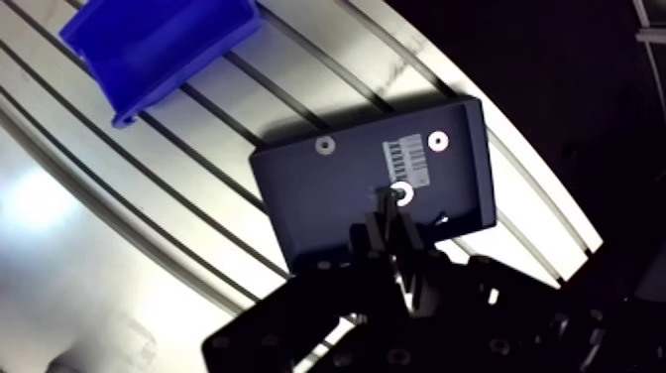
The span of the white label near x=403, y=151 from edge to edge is 37 mm.
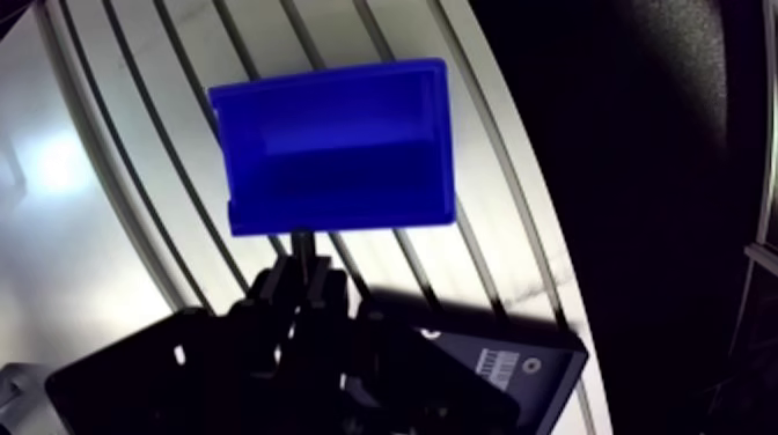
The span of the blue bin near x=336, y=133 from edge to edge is 103 mm.
